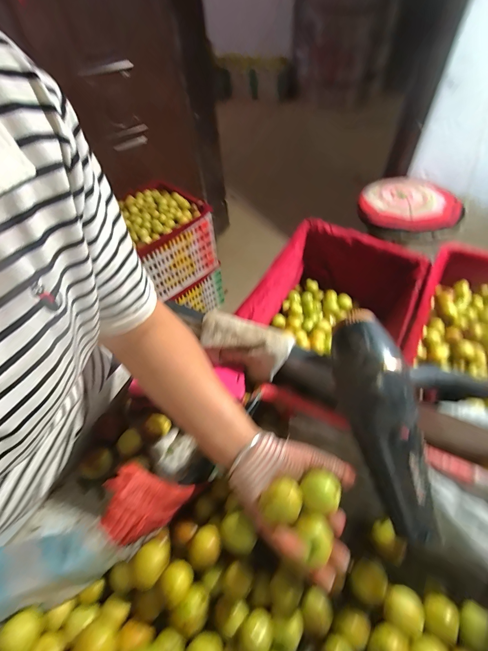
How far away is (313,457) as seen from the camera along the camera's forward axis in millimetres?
338

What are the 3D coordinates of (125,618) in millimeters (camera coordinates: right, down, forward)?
(-119, 294, 299)

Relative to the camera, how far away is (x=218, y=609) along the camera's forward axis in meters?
0.304

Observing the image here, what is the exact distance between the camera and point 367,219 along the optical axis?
1.035 metres

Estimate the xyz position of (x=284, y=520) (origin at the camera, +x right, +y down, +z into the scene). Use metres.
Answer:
(0.041, 0.198, 0.304)

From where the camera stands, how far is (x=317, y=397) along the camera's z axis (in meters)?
0.444

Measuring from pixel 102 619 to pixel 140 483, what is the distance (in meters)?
0.120

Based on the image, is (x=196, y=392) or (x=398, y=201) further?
(x=398, y=201)

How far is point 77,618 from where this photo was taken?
12.00 inches

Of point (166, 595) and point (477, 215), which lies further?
point (477, 215)

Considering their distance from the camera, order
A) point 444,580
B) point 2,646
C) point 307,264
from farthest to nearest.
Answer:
point 307,264 → point 444,580 → point 2,646

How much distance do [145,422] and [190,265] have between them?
953mm

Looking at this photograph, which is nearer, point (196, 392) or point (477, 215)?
point (196, 392)

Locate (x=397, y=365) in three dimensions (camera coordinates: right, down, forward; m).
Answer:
(0.177, 0.046, 0.342)

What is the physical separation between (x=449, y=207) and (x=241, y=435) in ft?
3.414

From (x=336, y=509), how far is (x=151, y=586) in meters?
0.205

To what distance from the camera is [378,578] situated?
12.76 inches

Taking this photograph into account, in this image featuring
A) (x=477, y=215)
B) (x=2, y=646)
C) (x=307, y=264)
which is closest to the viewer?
(x=2, y=646)

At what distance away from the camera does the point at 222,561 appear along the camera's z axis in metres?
0.323

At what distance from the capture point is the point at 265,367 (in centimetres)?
48.6

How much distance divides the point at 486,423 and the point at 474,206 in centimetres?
96.6

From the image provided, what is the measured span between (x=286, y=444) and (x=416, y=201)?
1.002 m

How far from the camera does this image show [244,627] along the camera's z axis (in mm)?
284
